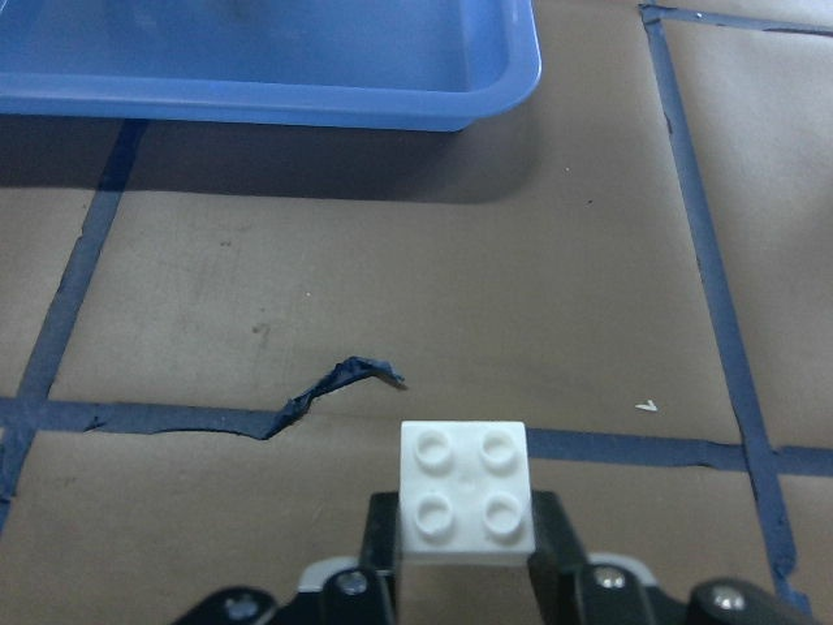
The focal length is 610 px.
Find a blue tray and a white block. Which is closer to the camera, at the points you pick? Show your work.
Blue tray: at (366, 64), depth ~ 28.4 cm
White block: at (464, 469), depth ~ 14.7 cm
Depths: 14.7 < 28.4
Closer: white block
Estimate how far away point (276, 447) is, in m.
0.193
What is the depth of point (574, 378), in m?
0.214
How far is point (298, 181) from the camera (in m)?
0.246
